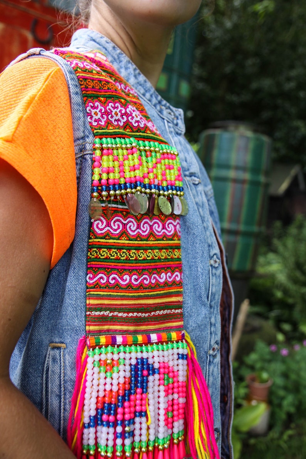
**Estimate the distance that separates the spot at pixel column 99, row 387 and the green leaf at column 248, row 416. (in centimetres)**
~130.0 centimetres

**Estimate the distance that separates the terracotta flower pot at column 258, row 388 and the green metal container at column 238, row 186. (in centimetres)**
~110.8 centimetres

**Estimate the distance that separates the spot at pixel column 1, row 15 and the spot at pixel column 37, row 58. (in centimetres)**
~103.3 centimetres

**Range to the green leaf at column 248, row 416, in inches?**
~86.3 inches

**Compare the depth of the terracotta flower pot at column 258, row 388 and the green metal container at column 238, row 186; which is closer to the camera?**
the terracotta flower pot

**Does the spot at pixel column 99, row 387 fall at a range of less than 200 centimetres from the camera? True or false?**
true

